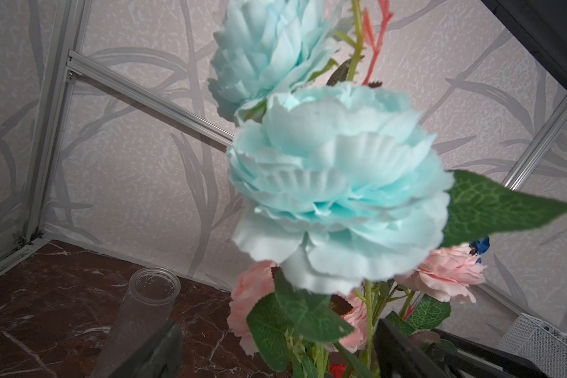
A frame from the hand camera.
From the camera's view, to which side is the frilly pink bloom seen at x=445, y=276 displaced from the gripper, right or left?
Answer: right
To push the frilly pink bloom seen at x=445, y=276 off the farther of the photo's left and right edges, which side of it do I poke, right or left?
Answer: right
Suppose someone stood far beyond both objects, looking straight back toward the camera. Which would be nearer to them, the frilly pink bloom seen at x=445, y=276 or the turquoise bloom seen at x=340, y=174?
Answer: the frilly pink bloom
